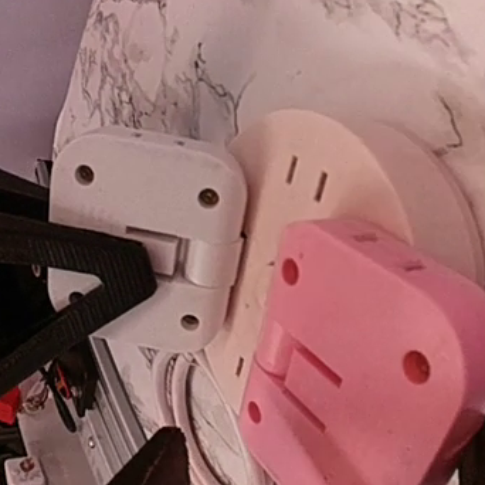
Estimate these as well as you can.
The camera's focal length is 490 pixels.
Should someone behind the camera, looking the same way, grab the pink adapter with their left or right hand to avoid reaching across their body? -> Right.
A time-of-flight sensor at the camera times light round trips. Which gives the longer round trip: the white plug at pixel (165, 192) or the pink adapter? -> The white plug.
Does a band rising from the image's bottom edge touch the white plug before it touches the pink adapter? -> No.
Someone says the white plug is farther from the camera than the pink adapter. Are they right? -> Yes.
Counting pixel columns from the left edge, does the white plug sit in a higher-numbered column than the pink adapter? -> No.
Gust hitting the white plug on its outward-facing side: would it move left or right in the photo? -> Right.
